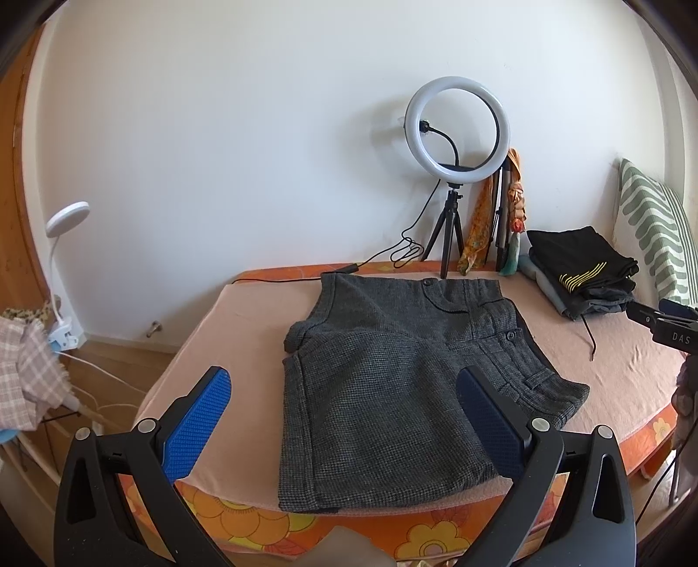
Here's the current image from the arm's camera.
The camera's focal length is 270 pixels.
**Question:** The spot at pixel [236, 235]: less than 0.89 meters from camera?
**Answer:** yes

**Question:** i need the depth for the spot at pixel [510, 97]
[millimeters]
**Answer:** 462 millimeters

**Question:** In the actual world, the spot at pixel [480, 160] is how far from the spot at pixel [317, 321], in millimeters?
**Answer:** 548 millimeters

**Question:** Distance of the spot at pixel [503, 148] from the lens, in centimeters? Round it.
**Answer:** 46 centimeters

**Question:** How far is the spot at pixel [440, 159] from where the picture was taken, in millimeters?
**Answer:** 559 millimeters

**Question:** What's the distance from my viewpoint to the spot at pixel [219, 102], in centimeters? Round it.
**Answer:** 49 centimeters

